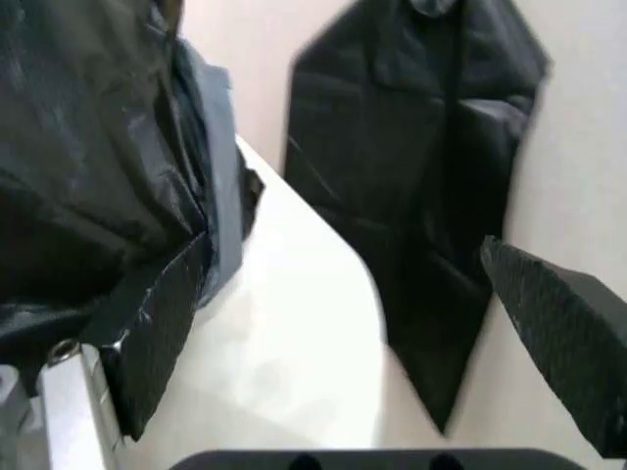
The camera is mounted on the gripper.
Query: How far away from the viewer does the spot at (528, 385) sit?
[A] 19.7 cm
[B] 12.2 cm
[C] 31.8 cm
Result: C
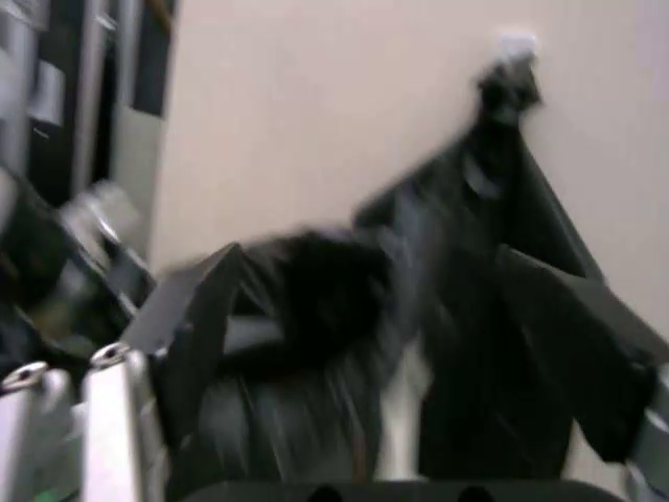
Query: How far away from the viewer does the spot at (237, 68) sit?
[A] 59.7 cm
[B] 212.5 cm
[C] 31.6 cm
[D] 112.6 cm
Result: A
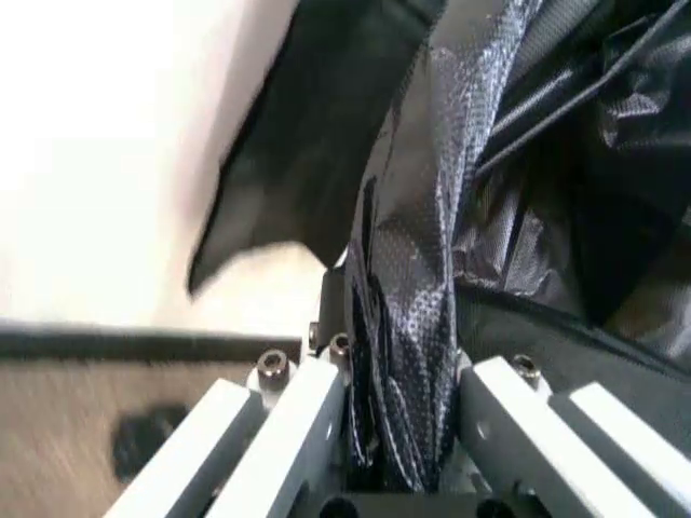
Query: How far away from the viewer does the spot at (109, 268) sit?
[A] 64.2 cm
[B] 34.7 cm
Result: B
